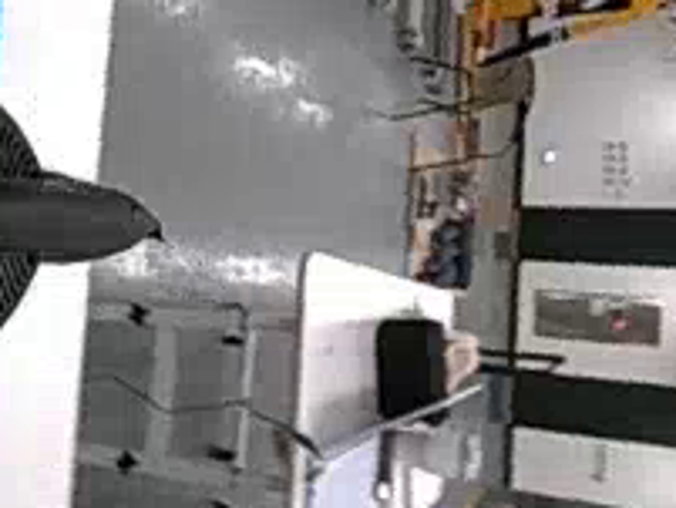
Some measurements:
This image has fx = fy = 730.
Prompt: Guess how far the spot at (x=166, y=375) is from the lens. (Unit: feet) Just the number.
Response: 4.5

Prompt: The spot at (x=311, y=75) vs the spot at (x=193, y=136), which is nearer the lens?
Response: spot at (x=193, y=136)

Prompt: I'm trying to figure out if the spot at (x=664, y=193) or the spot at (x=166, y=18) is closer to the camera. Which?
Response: spot at (x=166, y=18)

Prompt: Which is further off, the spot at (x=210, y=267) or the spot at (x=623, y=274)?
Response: spot at (x=623, y=274)

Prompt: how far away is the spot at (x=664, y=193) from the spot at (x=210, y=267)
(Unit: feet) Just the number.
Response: 26.6

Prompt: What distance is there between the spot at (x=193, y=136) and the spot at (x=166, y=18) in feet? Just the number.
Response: 1.2

